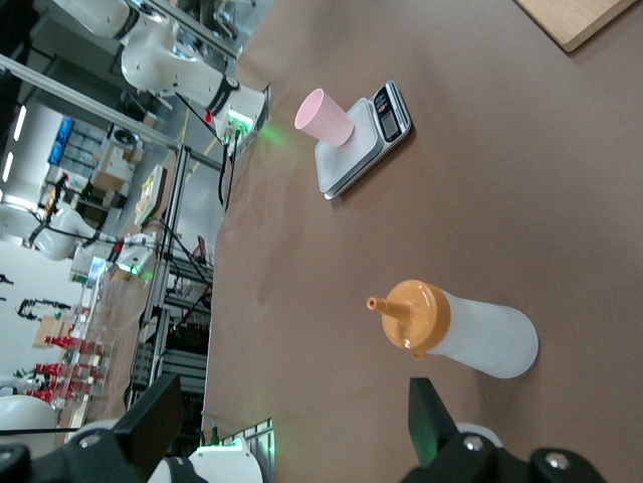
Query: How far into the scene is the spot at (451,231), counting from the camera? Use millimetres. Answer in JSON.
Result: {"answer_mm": 492}
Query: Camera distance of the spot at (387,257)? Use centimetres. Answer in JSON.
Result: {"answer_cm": 56.5}
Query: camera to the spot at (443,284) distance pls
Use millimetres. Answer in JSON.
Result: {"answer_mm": 474}
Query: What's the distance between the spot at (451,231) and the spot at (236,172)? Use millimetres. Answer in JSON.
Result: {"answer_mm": 850}
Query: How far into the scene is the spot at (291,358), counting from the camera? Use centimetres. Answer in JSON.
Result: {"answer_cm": 66.0}
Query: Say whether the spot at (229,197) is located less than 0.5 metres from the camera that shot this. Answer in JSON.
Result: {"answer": false}
